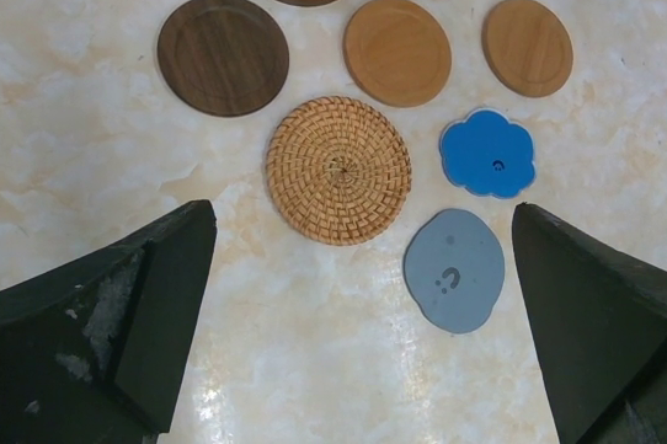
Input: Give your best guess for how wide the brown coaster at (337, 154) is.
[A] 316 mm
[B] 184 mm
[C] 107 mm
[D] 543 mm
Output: C
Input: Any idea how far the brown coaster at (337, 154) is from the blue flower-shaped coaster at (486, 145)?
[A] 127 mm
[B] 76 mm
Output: A
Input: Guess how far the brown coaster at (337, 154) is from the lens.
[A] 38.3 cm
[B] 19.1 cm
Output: A
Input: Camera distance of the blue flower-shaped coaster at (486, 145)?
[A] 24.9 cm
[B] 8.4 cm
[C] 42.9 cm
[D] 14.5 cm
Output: C
